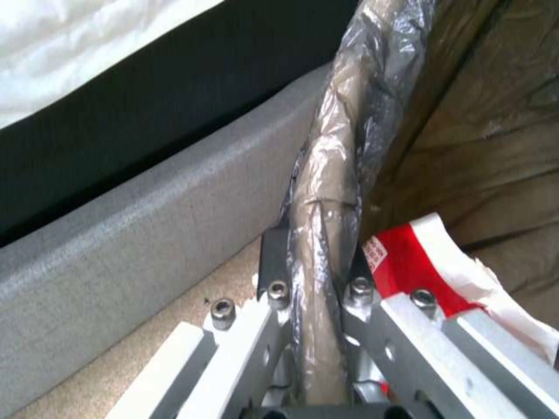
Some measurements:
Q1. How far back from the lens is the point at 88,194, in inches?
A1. Approx. 12.6 inches

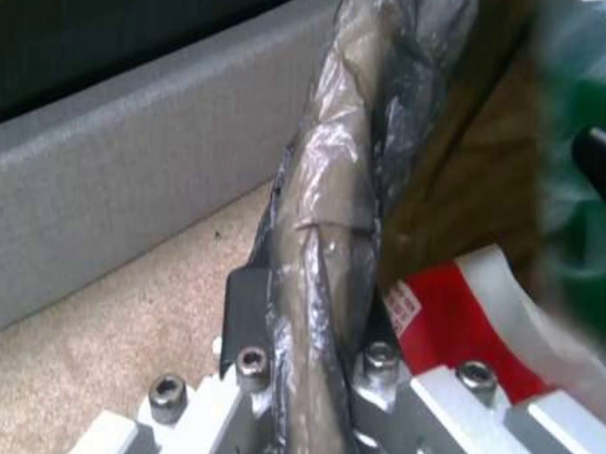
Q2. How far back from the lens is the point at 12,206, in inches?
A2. Approx. 16.4 inches

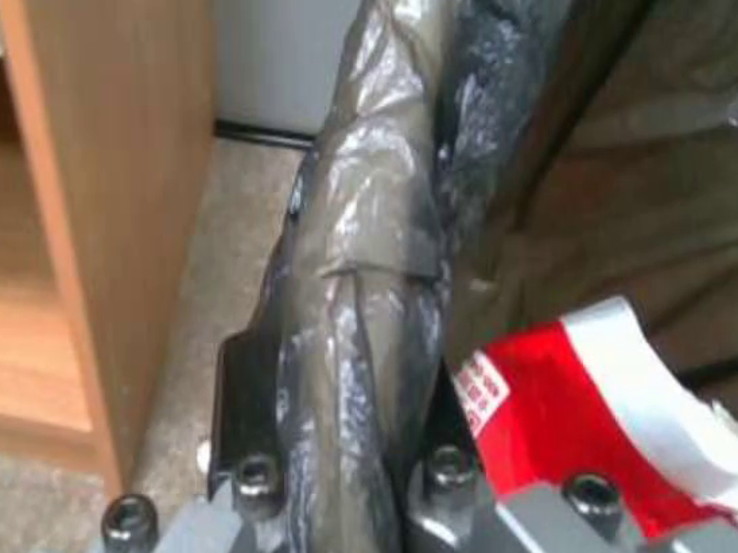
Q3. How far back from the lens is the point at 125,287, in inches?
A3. Approx. 15.9 inches

